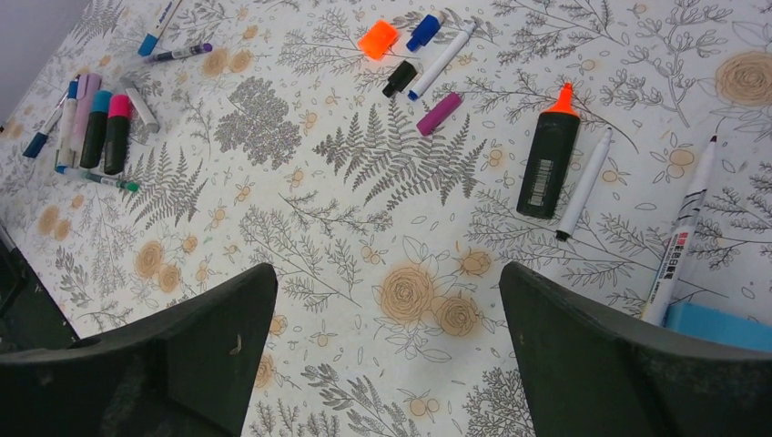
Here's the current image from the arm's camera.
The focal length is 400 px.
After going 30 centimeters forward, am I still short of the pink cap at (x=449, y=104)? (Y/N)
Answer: N
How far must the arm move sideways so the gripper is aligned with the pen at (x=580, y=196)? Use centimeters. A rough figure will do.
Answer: 13 right
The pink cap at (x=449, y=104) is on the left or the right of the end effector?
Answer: right
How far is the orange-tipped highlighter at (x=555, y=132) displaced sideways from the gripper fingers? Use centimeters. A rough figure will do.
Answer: 11 right
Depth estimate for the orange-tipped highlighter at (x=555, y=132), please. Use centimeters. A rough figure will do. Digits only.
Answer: 27
